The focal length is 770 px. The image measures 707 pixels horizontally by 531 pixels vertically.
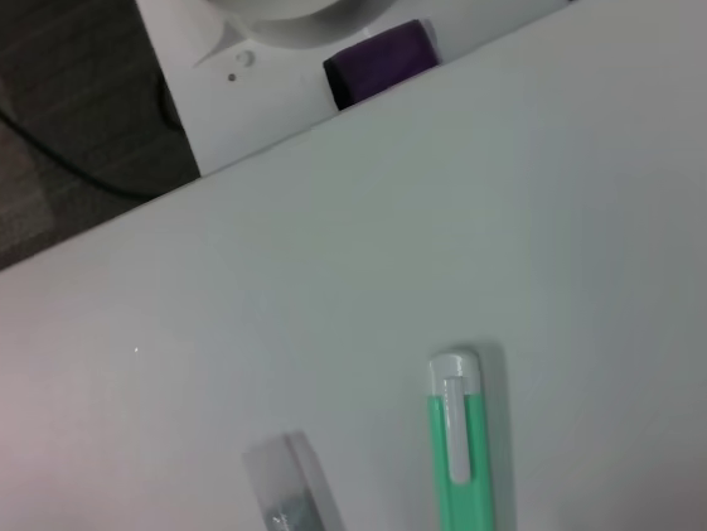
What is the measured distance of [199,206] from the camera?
264 mm

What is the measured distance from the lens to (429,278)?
0.804ft

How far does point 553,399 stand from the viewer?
0.774ft

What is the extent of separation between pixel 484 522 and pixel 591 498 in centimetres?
3.3

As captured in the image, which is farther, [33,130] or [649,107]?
[33,130]

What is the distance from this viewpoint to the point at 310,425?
253 mm

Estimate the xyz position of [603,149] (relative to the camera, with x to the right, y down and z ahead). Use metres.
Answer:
(0.075, -0.035, 0.234)

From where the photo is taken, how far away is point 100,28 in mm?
1272

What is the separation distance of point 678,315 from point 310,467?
0.124m

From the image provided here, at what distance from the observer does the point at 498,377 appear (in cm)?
24.0

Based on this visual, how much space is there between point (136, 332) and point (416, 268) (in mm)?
101

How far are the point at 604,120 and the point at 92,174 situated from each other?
114.1 cm

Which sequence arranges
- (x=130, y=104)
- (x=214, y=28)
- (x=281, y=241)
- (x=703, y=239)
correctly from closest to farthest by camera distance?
(x=703, y=239), (x=281, y=241), (x=214, y=28), (x=130, y=104)

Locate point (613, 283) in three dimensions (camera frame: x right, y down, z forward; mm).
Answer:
(78, 5, 232)

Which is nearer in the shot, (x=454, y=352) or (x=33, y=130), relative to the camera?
(x=454, y=352)

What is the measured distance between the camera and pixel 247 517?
258 mm

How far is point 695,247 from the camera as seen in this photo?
227 millimetres
